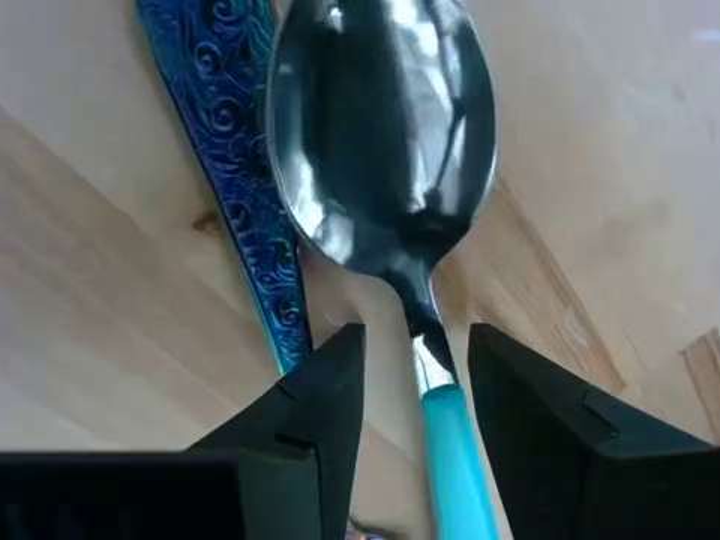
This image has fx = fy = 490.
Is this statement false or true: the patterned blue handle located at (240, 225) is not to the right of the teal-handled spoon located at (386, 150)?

True.

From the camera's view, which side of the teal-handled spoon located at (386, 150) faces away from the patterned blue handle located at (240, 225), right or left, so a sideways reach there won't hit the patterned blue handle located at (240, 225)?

Right.

